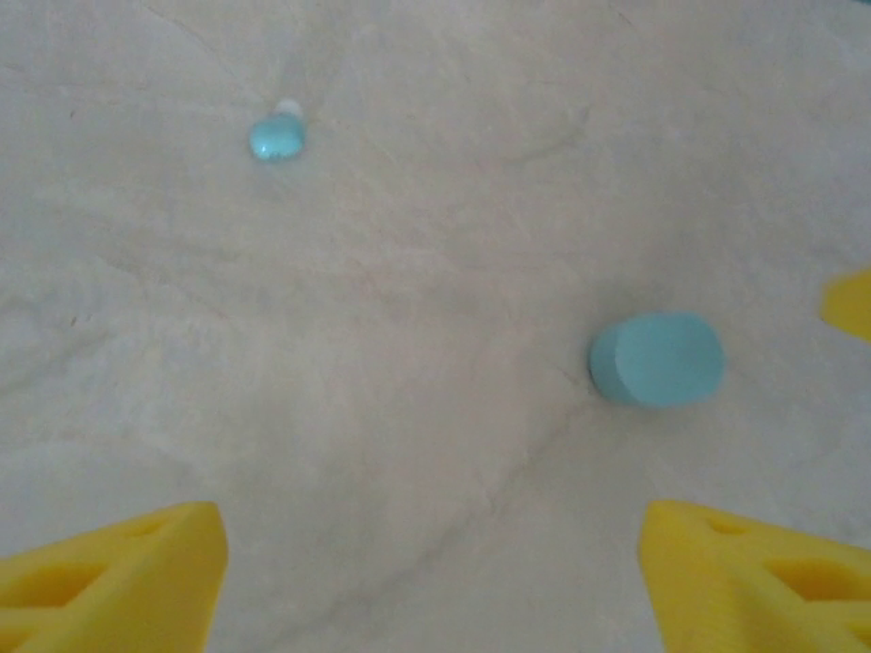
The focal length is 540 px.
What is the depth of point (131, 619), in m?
0.06
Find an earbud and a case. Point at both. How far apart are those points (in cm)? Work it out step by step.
Earbud: pixel (275, 136), depth ~ 21.3 cm
Case: pixel (656, 357), depth ~ 23.0 cm
Gap across the image ~ 18.3 cm
Depth gap = 23.0 - 21.3 = 1.7 cm
Distance = sqrt(gap across the image**2 + depth gap**2) = sqrt(18.3**2 + 1.7**2) = 18.4 cm
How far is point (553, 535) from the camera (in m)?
0.23
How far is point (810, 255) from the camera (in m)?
0.30
